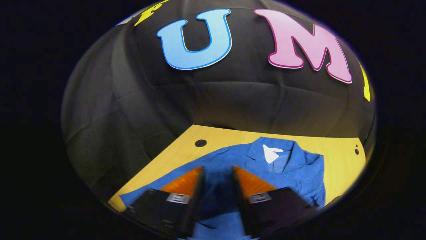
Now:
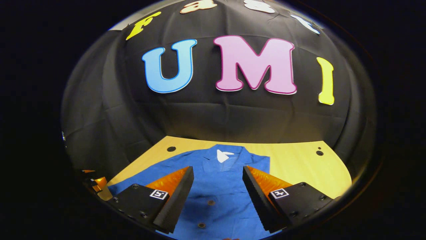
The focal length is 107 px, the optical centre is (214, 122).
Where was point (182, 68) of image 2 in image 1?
[215, 37]
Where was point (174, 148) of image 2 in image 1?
[204, 141]
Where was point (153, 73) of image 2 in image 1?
[174, 47]
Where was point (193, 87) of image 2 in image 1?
[233, 61]
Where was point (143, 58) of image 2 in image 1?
[158, 34]
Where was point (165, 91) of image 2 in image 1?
[192, 67]
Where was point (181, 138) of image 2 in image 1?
[213, 128]
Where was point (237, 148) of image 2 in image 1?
[287, 143]
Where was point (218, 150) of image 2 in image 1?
[264, 146]
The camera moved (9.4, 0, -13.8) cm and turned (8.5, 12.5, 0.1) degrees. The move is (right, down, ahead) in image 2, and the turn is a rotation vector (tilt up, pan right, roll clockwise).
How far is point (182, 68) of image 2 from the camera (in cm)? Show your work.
Match in image 1: (215, 37)
Lens distortion: too large to triangulate
Depth by eye ≈ 42.1 cm
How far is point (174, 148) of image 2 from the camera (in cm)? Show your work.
Match in image 1: (204, 141)
Lens distortion: too large to triangulate
Depth by eye ≈ 56.7 cm
